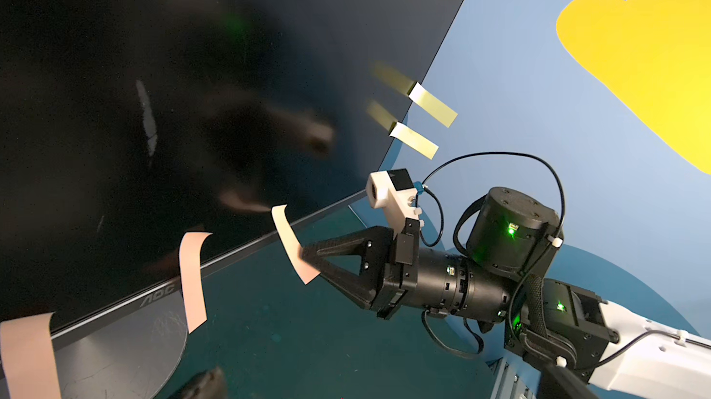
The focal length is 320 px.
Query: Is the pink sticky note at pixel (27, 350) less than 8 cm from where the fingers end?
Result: no
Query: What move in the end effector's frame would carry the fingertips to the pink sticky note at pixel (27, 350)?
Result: left 18.5 cm, down 5.7 cm, forward 5.2 cm
